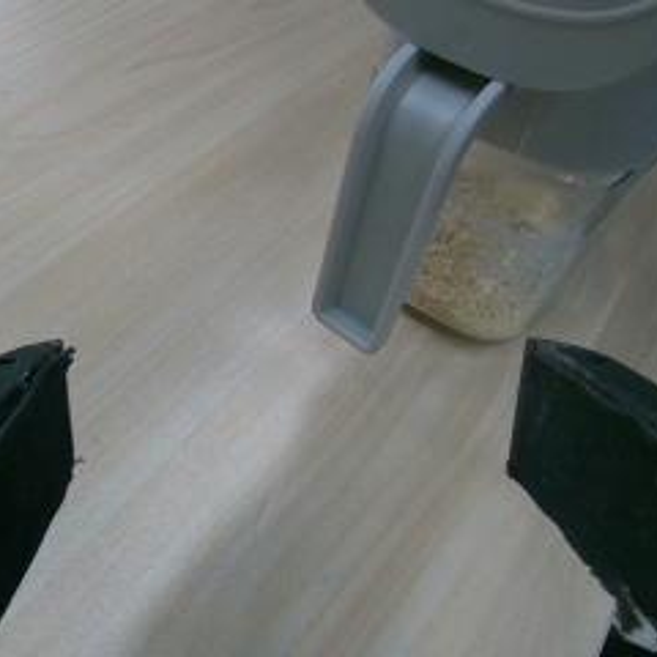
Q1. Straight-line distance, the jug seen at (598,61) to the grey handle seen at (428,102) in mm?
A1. 29 mm

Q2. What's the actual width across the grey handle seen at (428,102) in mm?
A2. 22 mm

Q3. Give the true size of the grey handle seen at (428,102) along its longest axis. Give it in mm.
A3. 68 mm

